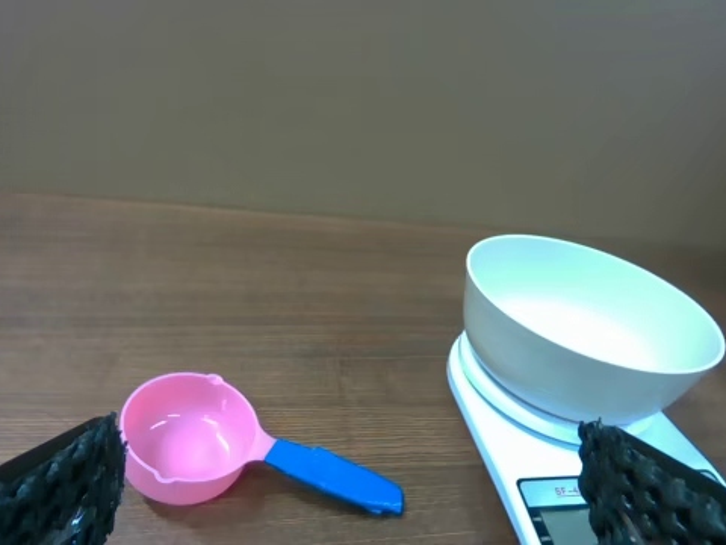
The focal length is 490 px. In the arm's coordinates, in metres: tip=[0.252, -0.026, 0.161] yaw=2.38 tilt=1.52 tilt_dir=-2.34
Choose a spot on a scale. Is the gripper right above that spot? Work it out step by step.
Scale: at (528, 441)
Where the gripper would land: below the image
Offset right in the image ≈ 0.129 m
Offset up in the image ≈ 0.153 m
Image right, in the arm's axes = (cos(yaw), sin(yaw)) = (cos(2.38), sin(2.38)) = (-0.724, 0.690)
Image up, in the arm's axes = (-sin(yaw), cos(yaw)) = (-0.690, -0.724)
Move = offset right × image right + offset up × image up = 0.129 × (-0.724, 0.690) + 0.153 × (-0.690, -0.724) = (-0.199, -0.022) m
Goal = tip + move = (0.252, -0.026) + (-0.199, -0.022) = (0.053, -0.048) m
Distance to move = √((-0.199)² + (-0.022)²) = 0.200 m
Lined up (within 0.02 m)? 0.200 ≥ 0.02, so no
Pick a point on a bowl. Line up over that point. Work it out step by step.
Bowl: at (595, 339)
Where the gripper would land: below the image
Offset right in the image ≈ 0.205 m
Offset up in the image ≈ 0.245 m
Image right, in the arm's axes = (cos(yaw), sin(yaw)) = (cos(2.38), sin(2.38)) = (-0.724, 0.690)
Image up, in the arm's axes = (-sin(yaw), cos(yaw)) = (-0.690, -0.724)
Move = offset right × image right + offset up × image up = 0.205 × (-0.724, 0.690) + 0.245 × (-0.690, -0.724) = (-0.317, -0.036) m
Goal = tip + move = (0.252, -0.026) + (-0.317, -0.036) = (-0.065, -0.062) m
Distance to move = √((-0.317)² + (-0.036)²) = 0.319 m
Lined up already (within 0.02 m)? 0.319 ≥ 0.02, so no
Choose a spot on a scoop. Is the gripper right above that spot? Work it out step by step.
Scoop: at (195, 436)
Where the gripper would land: below the image
Offset right in the image ≈ -0.076 m
Offset up in the image ≈ 0.140 m
Image right, in the arm's axes = (cos(yaw), sin(yaw)) = (cos(2.38), sin(2.38)) = (-0.724, 0.690)
Image up, in the arm's axes = (-sin(yaw), cos(yaw)) = (-0.690, -0.724)
Move = offset right × image right + offset up × image up = -0.076 × (-0.724, 0.690) + 0.140 × (-0.690, -0.724) = (-0.042, -0.154) m
Goal = tip + move = (0.252, -0.026) + (-0.042, -0.154) = (0.210, -0.180) m
Distance to move = √((-0.042)² + (-0.154)²) = 0.160 m
Lined up (within 0.02 m)? 0.160 ≥ 0.02, so no
